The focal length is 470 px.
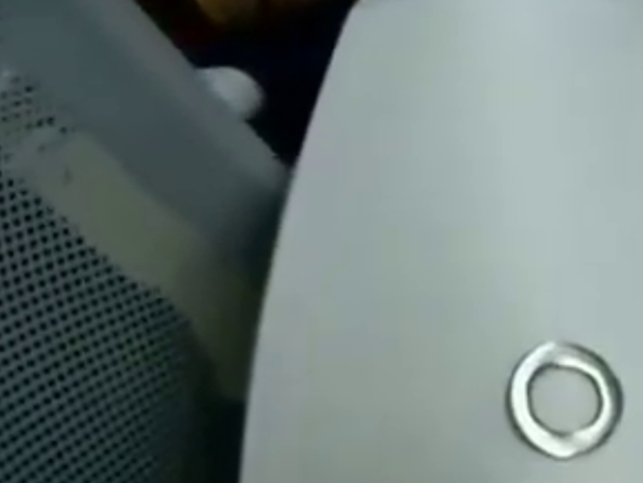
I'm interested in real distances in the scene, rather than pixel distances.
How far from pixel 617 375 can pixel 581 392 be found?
0.01 m

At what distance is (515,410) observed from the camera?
118mm

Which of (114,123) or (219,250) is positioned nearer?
(114,123)

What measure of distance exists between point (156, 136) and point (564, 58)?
0.20 m

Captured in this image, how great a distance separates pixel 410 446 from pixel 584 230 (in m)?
0.10

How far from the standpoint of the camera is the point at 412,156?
0.19 metres

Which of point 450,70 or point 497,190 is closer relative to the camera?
point 497,190

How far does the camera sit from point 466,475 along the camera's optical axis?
11.2 centimetres

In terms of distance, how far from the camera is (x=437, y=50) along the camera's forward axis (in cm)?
23.2

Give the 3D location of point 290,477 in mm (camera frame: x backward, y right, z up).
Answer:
(-125, -12, -67)

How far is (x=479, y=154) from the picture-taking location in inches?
7.07

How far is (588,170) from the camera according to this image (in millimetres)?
163

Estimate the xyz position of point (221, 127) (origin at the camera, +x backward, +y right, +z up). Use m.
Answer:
(-0.181, -0.041, 0.045)

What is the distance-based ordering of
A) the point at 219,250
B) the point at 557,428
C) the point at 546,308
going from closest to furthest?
1. the point at 557,428
2. the point at 546,308
3. the point at 219,250

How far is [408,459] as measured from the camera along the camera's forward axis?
0.12 m

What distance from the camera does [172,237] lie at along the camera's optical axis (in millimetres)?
168

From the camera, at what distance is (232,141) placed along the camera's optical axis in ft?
0.61

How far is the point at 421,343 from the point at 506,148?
92 millimetres

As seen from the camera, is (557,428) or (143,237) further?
(143,237)

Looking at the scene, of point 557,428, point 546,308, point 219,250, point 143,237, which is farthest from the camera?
point 219,250

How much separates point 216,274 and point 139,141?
2.32 inches

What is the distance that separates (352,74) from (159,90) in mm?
108

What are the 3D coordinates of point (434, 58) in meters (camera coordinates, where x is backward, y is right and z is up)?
(-0.227, 0.053, 0.095)
